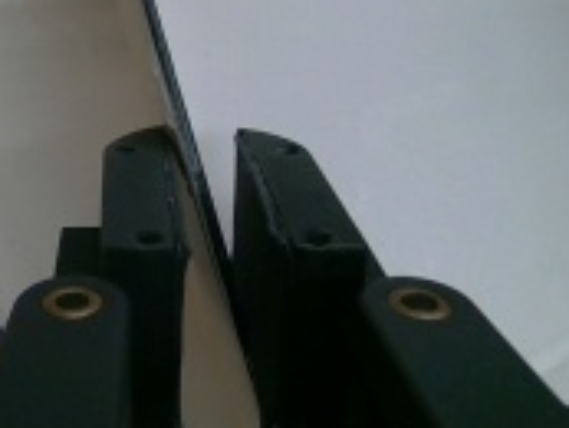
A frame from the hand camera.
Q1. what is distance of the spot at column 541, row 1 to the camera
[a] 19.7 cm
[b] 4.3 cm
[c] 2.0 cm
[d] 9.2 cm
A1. [a]

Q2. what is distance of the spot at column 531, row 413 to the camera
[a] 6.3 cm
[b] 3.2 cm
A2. [a]

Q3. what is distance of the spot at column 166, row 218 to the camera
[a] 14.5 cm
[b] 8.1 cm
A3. [b]

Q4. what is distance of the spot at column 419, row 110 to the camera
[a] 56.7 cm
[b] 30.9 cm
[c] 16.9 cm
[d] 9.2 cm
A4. [c]

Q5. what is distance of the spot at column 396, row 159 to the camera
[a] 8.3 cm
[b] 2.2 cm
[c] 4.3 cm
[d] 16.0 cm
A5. [d]

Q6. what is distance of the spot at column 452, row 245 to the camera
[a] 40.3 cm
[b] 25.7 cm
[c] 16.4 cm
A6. [c]

